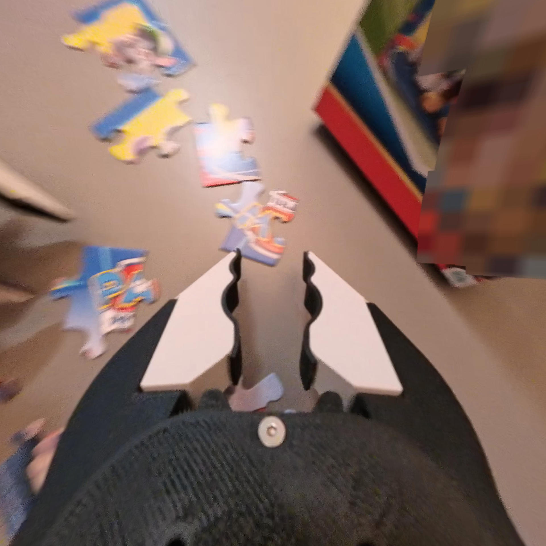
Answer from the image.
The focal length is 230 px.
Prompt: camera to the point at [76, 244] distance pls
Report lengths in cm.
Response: ~16.4 cm

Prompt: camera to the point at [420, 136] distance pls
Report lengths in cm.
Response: ~14.1 cm

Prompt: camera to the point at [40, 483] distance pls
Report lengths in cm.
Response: ~13.9 cm

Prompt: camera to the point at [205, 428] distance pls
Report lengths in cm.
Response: ~5.0 cm

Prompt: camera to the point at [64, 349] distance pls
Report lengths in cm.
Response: ~15.2 cm

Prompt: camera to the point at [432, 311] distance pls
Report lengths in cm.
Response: ~17.9 cm

